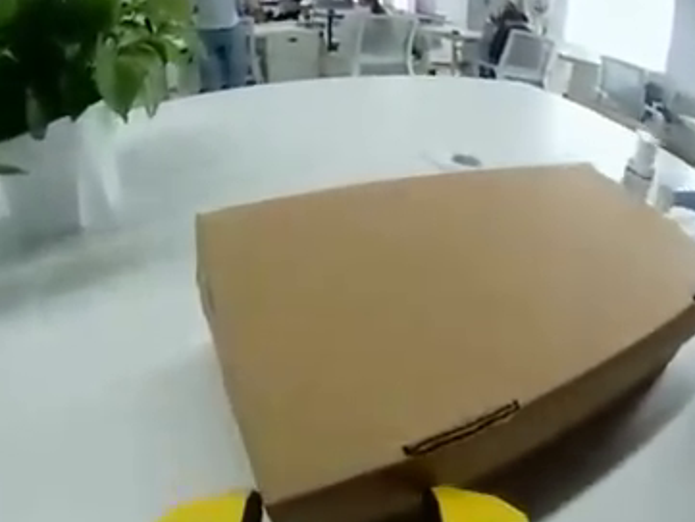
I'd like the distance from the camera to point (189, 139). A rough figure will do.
Along the camera's viewing axis, point (189, 139) is 58 cm out.

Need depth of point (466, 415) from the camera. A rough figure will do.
Relative to the camera, point (466, 415) sits at a depth of 11 cm.

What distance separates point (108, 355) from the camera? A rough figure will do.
The distance from the camera to point (108, 355) is 24 cm.

